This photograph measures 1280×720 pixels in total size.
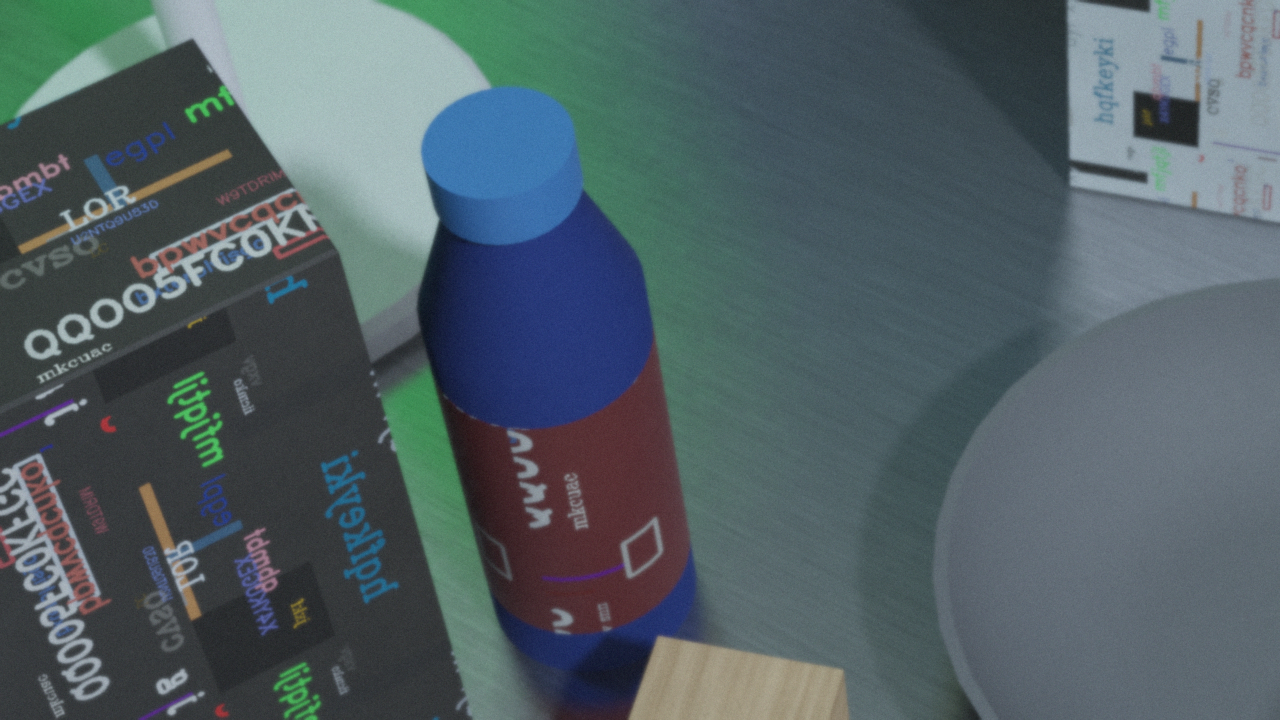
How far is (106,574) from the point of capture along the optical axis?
575 mm

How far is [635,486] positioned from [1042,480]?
9.8cm

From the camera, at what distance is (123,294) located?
54.8 cm

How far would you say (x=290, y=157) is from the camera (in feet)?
2.57

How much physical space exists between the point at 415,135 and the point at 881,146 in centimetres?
11.9

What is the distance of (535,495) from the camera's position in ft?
2.10

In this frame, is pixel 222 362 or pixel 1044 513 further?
pixel 1044 513

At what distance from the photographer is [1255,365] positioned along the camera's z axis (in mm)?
697

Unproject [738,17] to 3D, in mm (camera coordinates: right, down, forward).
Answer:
(26, -91, 818)

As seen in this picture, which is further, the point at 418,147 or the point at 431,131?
the point at 418,147

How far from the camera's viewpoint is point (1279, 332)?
0.70 m

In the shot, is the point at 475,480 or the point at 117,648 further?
the point at 475,480

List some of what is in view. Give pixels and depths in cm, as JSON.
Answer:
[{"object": "bottle", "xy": [551, 389], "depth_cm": 61.2}]

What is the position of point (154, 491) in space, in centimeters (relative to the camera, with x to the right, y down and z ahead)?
(-9.0, 2.4, 56.6)

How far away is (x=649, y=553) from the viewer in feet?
2.18

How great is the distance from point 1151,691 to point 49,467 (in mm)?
250

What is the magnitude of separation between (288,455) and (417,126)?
0.22 metres

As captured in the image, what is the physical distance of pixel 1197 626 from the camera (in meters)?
0.67
